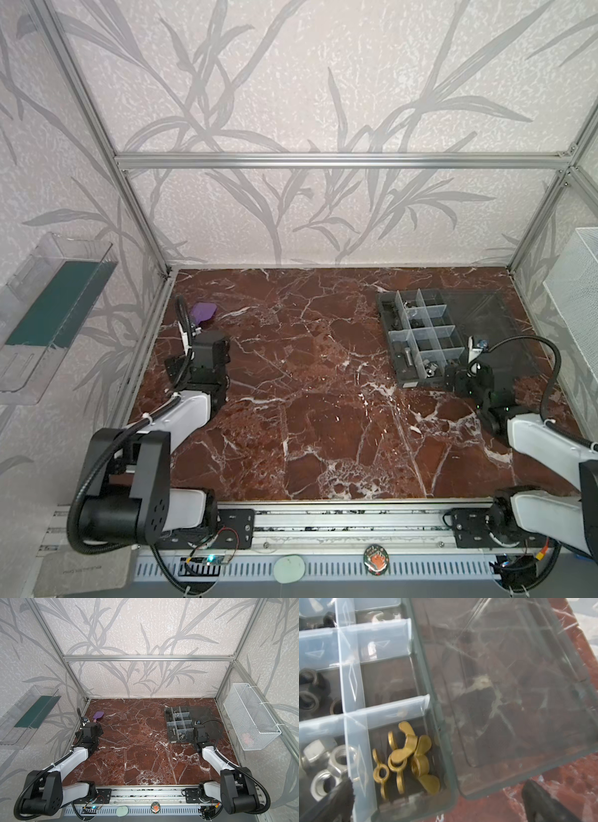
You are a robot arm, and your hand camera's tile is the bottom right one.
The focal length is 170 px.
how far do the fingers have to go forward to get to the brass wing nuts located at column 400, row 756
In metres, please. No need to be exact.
0.05 m
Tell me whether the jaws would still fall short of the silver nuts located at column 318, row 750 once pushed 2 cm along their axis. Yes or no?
yes
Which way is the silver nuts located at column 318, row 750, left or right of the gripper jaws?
left
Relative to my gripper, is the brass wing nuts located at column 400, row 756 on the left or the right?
left
